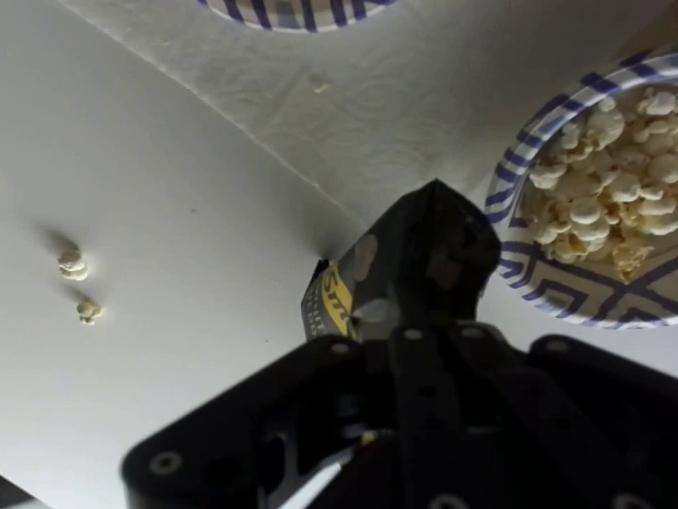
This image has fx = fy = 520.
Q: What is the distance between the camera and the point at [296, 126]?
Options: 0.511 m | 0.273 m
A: 0.273 m
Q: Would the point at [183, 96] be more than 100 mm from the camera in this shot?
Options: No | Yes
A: Yes
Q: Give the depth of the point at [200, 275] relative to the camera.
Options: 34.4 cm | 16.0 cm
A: 34.4 cm
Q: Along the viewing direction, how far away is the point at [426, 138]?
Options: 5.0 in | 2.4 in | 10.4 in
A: 10.4 in
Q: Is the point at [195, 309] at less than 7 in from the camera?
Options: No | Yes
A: No
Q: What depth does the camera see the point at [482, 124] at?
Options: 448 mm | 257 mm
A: 257 mm
